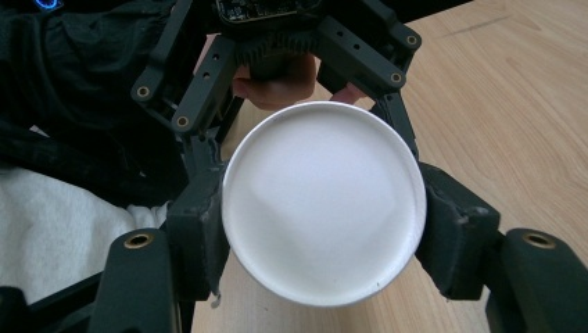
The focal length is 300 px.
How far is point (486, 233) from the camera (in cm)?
6.8
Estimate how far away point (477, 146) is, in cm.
26.5
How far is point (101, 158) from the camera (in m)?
0.340
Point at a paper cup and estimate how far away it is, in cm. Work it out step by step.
Position in the image: (325, 206)
Endpoints: (323, 101), (323, 305)
Size in the image = 305 − 101 = 204 px
Physical size ≈ 5.2 cm
Depth = focal length × physical size ÷ size in the image = 300 × 5.2 ÷ 204 = 7.6 cm
